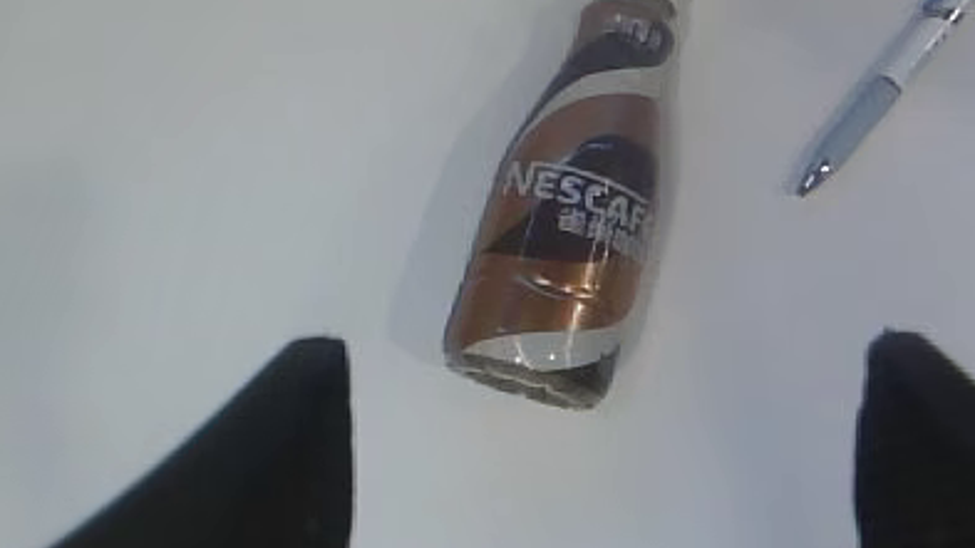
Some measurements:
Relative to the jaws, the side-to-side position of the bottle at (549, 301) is 1.5 centimeters to the left.
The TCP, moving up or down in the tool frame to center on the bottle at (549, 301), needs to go 12.4 centimeters down.
